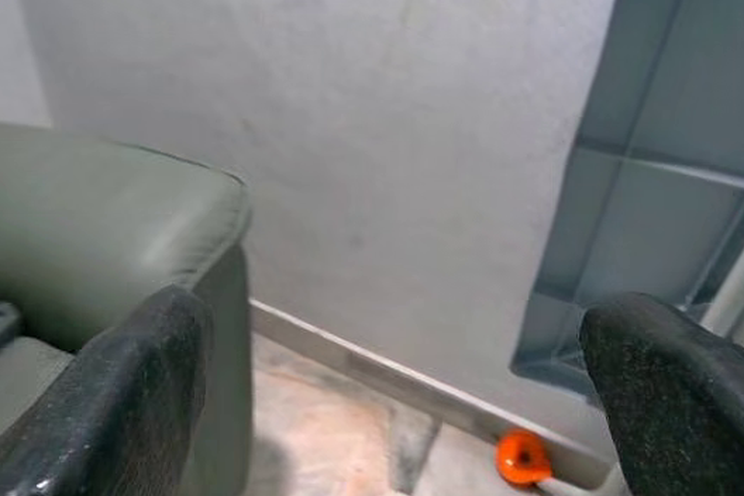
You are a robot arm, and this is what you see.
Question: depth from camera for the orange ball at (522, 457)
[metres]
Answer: Along the camera's viewing axis, the orange ball at (522, 457) is 0.984 m out.

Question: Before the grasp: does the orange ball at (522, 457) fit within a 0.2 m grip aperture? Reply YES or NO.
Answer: YES.

